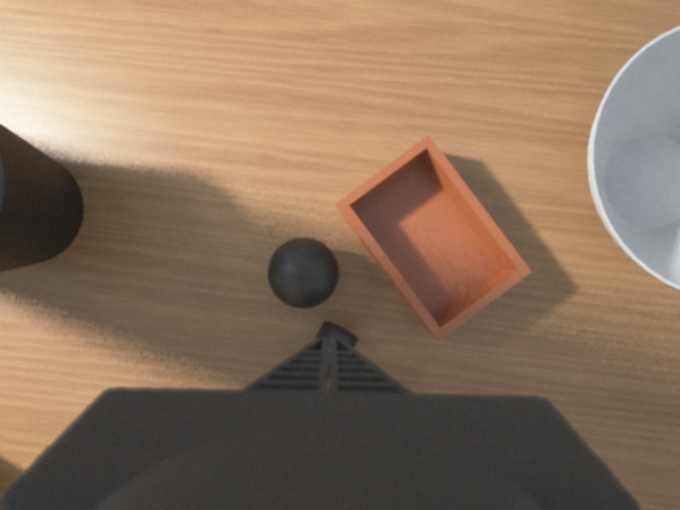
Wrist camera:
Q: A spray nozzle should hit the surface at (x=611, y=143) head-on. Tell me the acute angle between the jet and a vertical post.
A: about 53°
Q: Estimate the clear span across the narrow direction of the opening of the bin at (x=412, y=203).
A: about 5.0 cm
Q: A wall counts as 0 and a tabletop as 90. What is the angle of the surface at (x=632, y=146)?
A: about 89°
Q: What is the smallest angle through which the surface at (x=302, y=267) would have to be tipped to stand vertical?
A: about 80°
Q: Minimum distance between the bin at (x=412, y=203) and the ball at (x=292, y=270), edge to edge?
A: about 1.6 cm
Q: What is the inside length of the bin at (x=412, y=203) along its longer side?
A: about 7.9 cm
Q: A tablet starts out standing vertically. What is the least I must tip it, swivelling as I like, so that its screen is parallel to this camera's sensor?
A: about 88°
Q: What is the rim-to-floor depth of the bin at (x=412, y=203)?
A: about 2.4 cm
